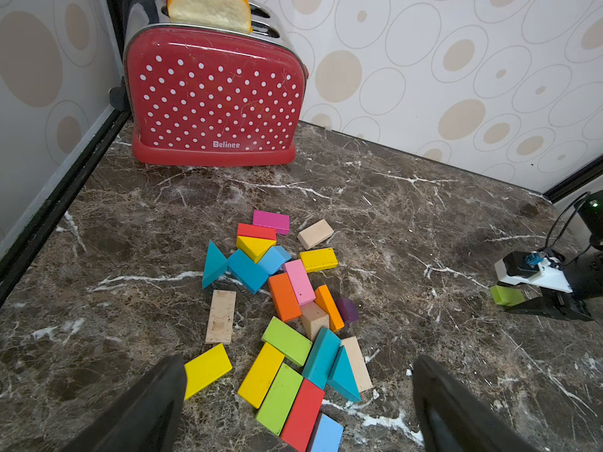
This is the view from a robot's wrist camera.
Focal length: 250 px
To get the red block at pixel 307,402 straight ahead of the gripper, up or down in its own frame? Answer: down
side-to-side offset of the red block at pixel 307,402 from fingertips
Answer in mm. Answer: 14 right
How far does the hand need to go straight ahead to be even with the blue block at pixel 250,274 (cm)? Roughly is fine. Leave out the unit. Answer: 23
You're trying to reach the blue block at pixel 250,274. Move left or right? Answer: left
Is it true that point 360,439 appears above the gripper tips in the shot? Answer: no
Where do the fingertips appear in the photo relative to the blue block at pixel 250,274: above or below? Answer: below
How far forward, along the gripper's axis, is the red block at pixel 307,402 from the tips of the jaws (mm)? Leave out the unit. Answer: 112
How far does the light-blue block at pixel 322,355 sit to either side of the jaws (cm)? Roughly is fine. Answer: 3 right
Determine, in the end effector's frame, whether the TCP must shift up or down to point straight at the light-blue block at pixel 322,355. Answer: down
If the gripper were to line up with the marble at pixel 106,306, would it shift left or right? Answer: left
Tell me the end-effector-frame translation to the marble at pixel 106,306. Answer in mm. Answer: 224 left; 127 down; 164 forward
